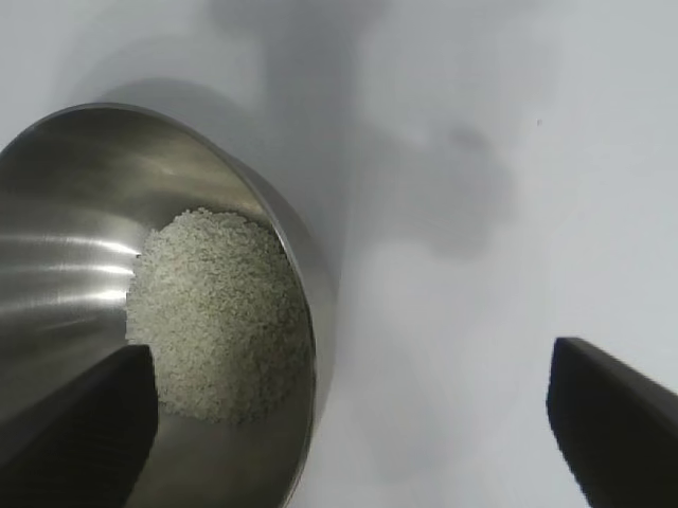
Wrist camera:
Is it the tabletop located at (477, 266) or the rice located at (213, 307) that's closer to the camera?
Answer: The tabletop
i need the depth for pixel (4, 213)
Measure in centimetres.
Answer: About 26.4 cm
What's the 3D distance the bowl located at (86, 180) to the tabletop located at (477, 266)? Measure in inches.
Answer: About 8.1 in
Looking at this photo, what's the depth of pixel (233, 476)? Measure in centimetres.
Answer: About 27.9 cm
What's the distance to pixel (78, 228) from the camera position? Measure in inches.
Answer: About 11.8 in
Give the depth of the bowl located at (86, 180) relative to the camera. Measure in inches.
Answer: About 11.2 in
